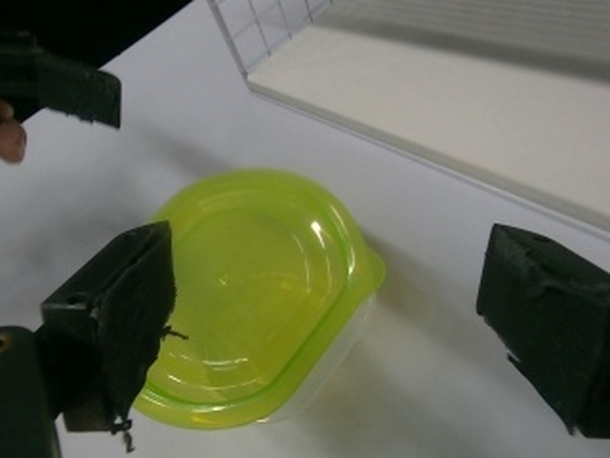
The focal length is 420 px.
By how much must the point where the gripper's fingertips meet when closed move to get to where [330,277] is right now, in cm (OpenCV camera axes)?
(0.6, 1.1, 3.5)

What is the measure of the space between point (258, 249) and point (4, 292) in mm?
219

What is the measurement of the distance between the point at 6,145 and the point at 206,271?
117 mm

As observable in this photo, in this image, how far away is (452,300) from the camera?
0.624 ft

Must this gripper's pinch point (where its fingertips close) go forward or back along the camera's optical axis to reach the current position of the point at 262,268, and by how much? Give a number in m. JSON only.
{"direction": "forward", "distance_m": 0.047}

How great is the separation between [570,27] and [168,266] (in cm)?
28.2

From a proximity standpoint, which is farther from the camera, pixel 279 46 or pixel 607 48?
pixel 279 46

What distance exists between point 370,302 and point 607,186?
116 millimetres

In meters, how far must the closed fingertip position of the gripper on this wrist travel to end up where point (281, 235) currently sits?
0.051

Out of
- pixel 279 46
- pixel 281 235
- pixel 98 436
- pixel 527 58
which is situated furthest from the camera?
pixel 279 46

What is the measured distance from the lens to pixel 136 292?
2.91 inches

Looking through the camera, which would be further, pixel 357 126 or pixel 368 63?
pixel 368 63

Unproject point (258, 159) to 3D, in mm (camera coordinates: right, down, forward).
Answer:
(-32, -48, 283)

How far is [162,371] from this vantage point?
0.143m

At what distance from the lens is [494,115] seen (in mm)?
229

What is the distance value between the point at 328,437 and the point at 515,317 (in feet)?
0.370

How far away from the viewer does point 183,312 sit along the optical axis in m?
0.157

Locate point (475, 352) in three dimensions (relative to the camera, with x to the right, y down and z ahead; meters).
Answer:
(0.071, 0.051, 0.175)

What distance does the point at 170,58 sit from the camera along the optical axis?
1.344 feet

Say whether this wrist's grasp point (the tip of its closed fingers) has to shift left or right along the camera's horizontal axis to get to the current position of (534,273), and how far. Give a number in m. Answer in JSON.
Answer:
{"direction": "right", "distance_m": 0.039}

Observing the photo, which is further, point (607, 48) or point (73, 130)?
point (73, 130)

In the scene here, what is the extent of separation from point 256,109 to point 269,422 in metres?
0.224

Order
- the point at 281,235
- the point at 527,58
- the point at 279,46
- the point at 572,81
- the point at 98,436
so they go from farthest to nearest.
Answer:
the point at 279,46
the point at 527,58
the point at 572,81
the point at 98,436
the point at 281,235

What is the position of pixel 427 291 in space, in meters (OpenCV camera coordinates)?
(0.057, 0.029, 0.196)

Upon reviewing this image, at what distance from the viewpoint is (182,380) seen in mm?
139

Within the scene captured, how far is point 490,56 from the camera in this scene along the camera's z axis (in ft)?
0.847

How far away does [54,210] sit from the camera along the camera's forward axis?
1.022ft
